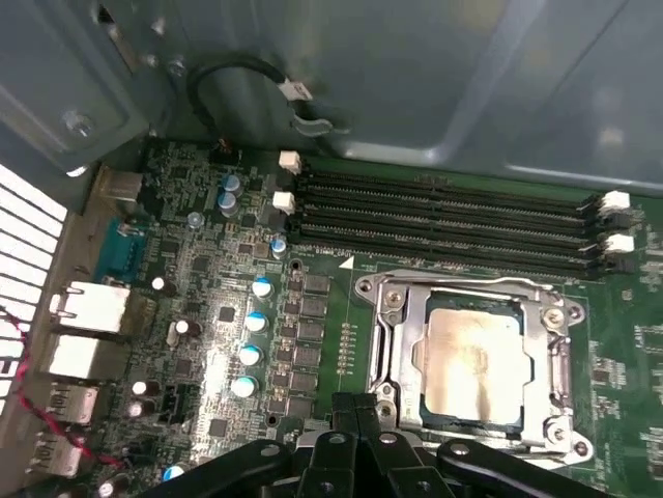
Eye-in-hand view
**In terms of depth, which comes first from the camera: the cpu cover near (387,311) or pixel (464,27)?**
It looks like pixel (464,27) is nearer.

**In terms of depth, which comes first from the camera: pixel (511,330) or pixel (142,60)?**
It looks like pixel (142,60) is nearer.

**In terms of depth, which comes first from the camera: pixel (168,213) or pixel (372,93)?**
It looks like pixel (372,93) is nearer.

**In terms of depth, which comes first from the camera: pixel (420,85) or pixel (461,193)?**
It looks like pixel (420,85) is nearer.

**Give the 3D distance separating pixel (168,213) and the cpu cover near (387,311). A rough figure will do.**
111 millimeters

